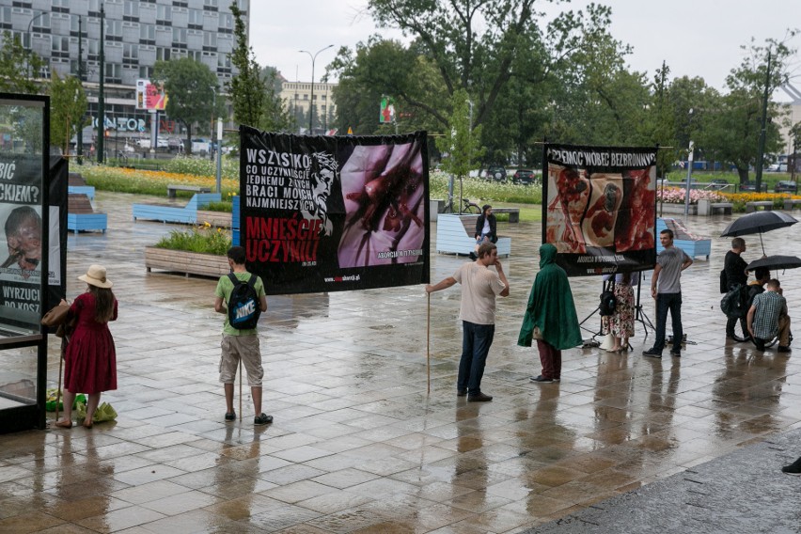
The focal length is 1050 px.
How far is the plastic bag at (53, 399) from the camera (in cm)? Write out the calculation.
Edges: (46, 396), (86, 402)
Physical size ≈ 37.5 cm
Size in pixels = √((86 - 46)² + (402 - 396)²) = 40 px
Distance from the camera = focal length × physical size / size in pixels = 1050 × 37.5 / 40 = 984.4 cm
